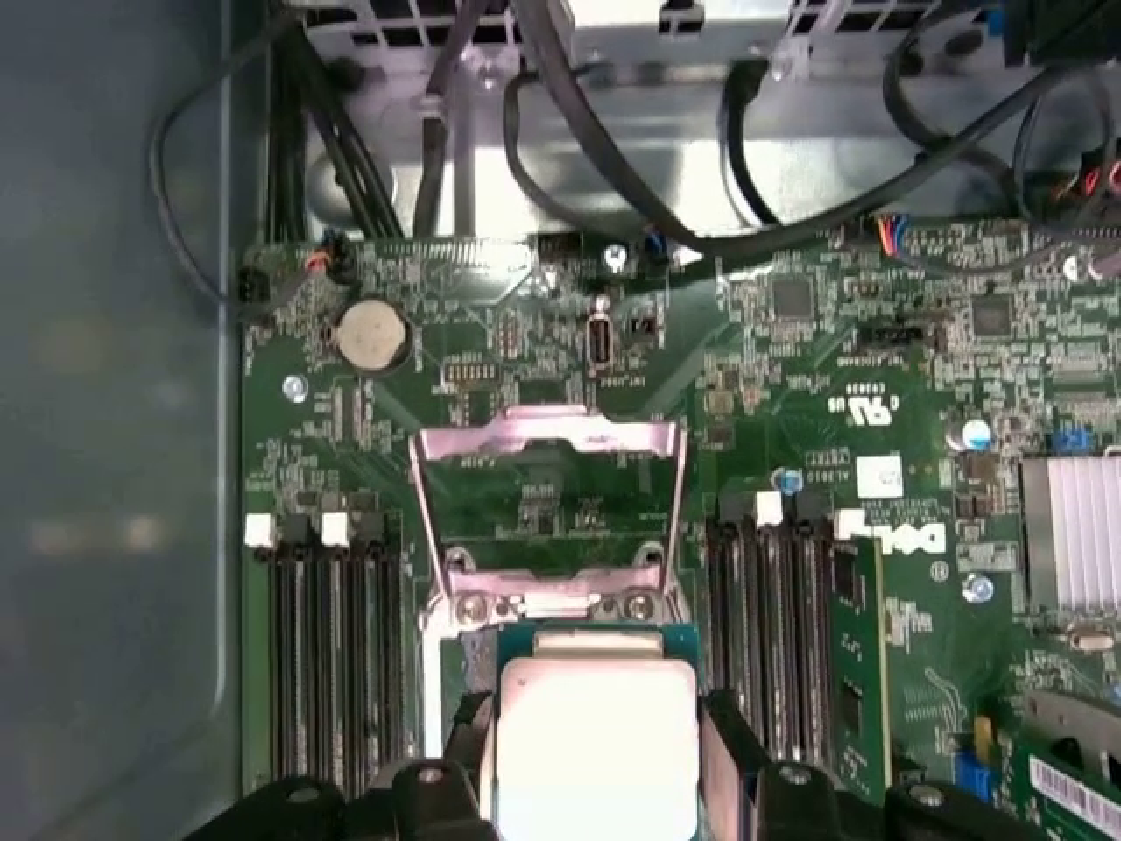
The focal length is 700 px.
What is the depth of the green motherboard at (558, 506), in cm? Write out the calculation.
True size ≈ 23.3 cm
Endpoints: (244, 488), (1062, 537)
Apparent size = sqrt((1062 - 244)^2 + (537 - 488)^2) = 819 px
Depth = focal length * true size / apparent size = 700 * 23.3 / 819 = 19.9 cm
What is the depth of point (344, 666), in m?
0.20
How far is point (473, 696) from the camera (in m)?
0.15
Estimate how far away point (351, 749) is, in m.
0.20
